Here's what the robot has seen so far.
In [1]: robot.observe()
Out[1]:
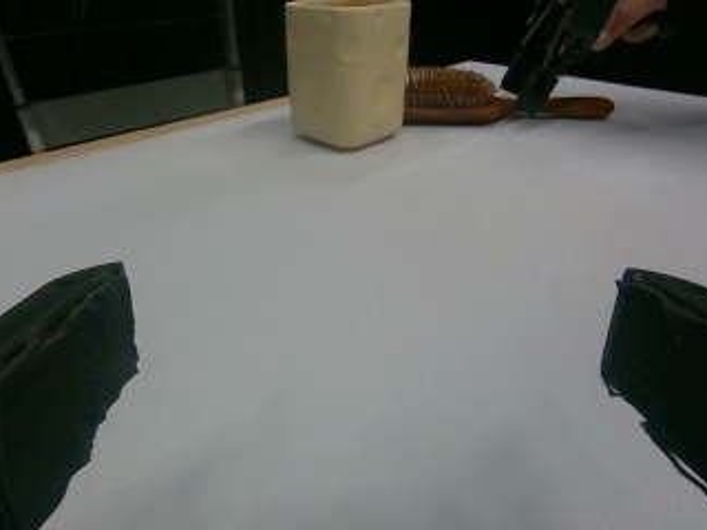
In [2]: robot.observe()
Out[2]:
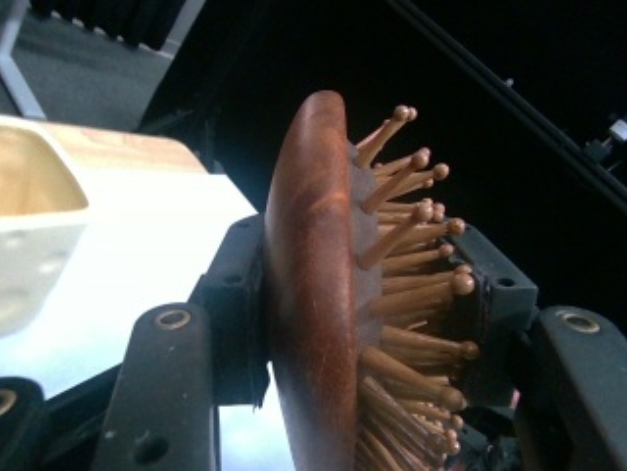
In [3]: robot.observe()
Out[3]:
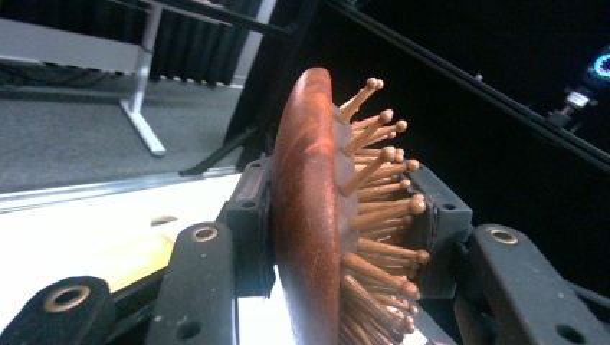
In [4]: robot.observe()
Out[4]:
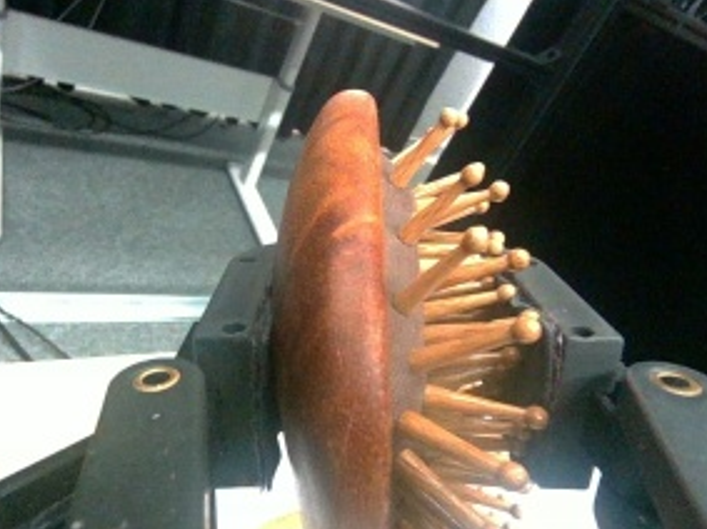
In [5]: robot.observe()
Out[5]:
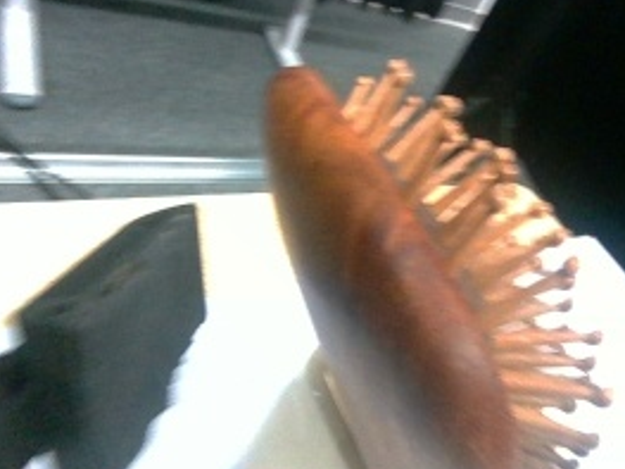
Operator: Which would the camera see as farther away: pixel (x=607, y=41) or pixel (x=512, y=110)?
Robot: pixel (x=512, y=110)
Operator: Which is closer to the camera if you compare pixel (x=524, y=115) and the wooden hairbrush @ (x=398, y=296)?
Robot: wooden hairbrush @ (x=398, y=296)
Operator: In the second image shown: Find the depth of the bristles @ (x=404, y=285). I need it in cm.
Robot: 9.2
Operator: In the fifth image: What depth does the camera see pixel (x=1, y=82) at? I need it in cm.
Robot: 123.8
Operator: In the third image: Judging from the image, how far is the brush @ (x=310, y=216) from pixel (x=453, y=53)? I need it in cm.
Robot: 115.3
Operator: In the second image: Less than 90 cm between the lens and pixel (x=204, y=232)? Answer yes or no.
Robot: Yes.
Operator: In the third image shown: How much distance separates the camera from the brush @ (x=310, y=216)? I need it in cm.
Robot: 7.0
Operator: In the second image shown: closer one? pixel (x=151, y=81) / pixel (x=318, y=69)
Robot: pixel (x=318, y=69)
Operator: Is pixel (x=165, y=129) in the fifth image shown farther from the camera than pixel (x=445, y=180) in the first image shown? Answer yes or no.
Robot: Yes.
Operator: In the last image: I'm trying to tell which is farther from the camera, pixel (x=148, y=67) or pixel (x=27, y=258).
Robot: pixel (x=148, y=67)
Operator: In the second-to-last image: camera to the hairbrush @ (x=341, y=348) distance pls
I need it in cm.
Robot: 6.9
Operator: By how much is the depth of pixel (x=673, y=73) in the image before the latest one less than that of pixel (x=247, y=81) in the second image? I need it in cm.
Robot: 29.7
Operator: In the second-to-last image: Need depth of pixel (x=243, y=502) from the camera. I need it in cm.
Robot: 31.8
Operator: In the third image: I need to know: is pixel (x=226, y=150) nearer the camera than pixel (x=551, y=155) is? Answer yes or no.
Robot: No.
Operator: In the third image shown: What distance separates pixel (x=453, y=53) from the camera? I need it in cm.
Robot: 103.1
